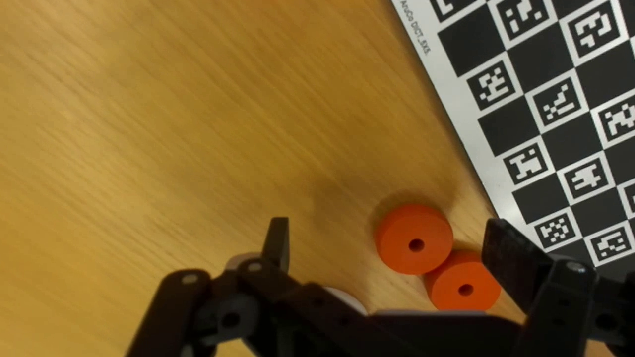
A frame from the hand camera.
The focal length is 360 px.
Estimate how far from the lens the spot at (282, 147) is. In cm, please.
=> ~16.8 cm
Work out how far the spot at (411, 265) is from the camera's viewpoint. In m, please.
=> ~0.179 m
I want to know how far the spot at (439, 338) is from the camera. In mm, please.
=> ~87 mm
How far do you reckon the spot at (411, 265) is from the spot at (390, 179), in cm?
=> ~4.4 cm
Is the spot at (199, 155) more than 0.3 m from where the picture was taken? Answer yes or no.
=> No
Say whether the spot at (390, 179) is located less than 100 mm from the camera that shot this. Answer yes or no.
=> No
